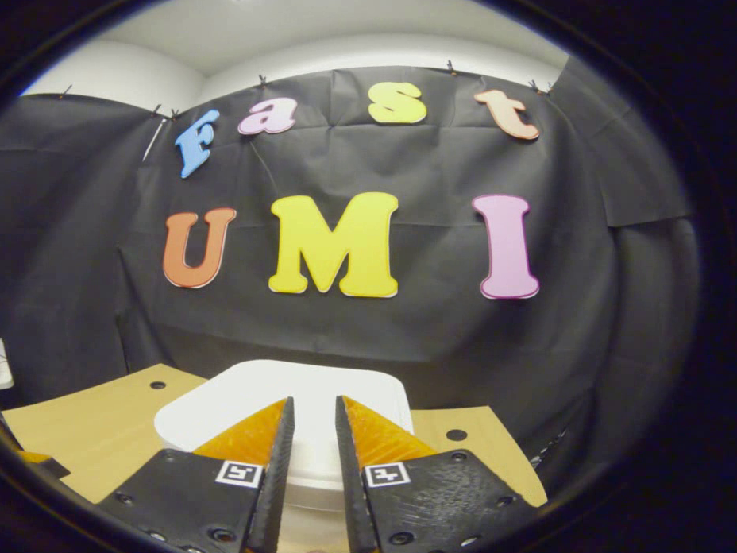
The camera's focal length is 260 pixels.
Operator: how far apart the lid at (220, 414) and the point at (177, 431)
Report lengths in cm.
Robot: 4.4
Operator: how far apart the point at (131, 214) and the point at (349, 467)
Report lengths in cm.
Robot: 125.9
Operator: how far apart the point at (512, 265) and the point at (344, 320)
Report lengths in cm.
Robot: 46.8
Operator: how far apart the point at (278, 442) and the point at (188, 238)
Report lengths in cm.
Robot: 87.4
Operator: At what distance from the camera does the point at (177, 431) appear (cm)?
Robot: 10.9
